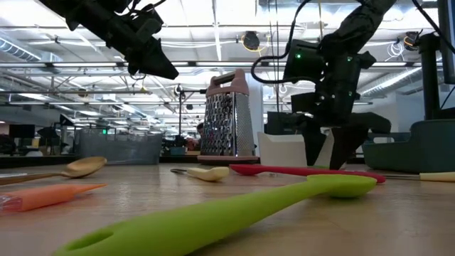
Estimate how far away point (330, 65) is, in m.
0.411
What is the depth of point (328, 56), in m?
0.414
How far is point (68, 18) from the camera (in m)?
0.411
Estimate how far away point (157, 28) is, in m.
0.397
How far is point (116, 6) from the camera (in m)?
0.449
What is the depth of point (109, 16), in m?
0.427
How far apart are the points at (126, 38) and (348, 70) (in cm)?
40.3
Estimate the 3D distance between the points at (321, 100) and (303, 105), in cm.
2.8
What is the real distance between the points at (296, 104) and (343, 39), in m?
0.137
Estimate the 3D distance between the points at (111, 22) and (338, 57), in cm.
41.4
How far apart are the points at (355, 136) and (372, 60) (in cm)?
14.7
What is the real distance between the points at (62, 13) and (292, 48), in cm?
43.9
